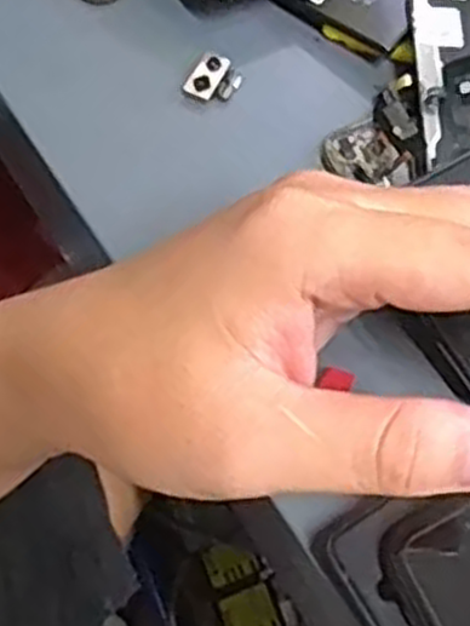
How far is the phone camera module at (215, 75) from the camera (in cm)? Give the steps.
Edges: (182, 84), (241, 84)
Physical span ≈ 2.2 cm
Span in pixels = 241 − 182 = 59 px
Focal length ≈ 910 px
Distance = focal length × physical span / span in pixels = 910 × 2.2 / 59 = 33.9 cm
